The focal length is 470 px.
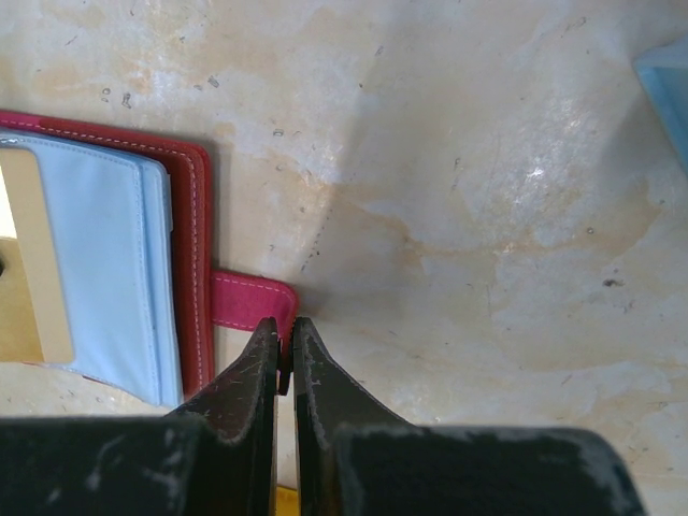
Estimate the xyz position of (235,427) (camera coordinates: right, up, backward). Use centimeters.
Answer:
(-1.6, -2.5, -6.7)

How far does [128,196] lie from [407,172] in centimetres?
8.0

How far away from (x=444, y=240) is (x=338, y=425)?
76 mm

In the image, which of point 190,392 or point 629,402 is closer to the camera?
point 629,402

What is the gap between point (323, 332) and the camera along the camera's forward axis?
15.5cm

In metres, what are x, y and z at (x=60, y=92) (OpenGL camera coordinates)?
(-0.086, 0.050, -0.133)

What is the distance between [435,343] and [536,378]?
0.033 m

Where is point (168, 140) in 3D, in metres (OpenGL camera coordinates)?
(-0.051, 0.034, -0.131)

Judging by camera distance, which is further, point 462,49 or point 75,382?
point 75,382

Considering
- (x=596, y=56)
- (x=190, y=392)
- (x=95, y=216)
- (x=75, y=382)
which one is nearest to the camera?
(x=596, y=56)

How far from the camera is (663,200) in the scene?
0.120m

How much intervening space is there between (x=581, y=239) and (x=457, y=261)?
0.032m

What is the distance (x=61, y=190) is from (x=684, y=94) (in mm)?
163

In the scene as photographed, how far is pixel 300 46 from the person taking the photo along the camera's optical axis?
0.385ft

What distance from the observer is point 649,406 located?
0.482 feet

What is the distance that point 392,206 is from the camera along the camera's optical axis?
0.434ft

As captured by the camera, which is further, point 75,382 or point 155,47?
point 75,382

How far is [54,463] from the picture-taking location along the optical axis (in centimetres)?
2.9

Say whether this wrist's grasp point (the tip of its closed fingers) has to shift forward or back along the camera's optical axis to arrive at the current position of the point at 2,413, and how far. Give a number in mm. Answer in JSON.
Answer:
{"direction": "forward", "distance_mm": 61}

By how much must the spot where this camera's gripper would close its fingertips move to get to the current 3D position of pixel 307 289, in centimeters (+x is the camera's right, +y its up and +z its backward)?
(0.6, 1.1, -0.1)

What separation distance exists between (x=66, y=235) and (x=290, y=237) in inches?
2.92

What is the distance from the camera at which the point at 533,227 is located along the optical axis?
12.9 centimetres

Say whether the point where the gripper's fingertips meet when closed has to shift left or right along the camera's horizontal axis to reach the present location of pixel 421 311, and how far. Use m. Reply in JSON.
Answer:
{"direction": "right", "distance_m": 0.041}

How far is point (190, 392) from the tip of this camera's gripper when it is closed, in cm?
5.3

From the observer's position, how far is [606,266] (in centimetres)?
13.0

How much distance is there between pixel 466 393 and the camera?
15.6 centimetres

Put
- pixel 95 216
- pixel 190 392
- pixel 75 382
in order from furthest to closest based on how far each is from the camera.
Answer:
pixel 75 382 > pixel 190 392 > pixel 95 216
